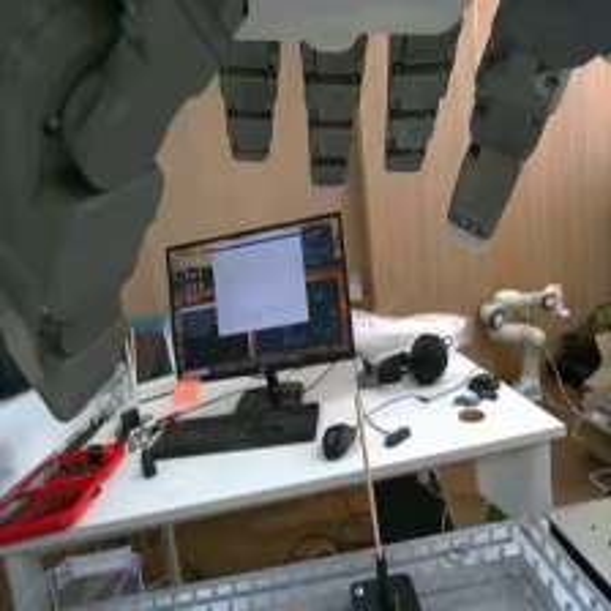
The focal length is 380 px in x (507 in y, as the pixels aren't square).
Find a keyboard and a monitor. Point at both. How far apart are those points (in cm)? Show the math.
Keyboard: at (265, 426), depth ≈ 94.8 cm
Monitor: at (271, 301), depth ≈ 109.7 cm
Offset across the image ≈ 24.1 cm
Depth offset = 109.7 - 94.8 = 14.9 cm
Total distance = √(offset across the image² + depth offset²) = √(24.1² + 14.9²) = 28.3 cm
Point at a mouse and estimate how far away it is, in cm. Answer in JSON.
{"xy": [339, 440], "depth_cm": 80.1}
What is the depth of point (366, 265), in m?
2.794
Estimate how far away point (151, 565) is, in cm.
171.0
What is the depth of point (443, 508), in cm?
100.3
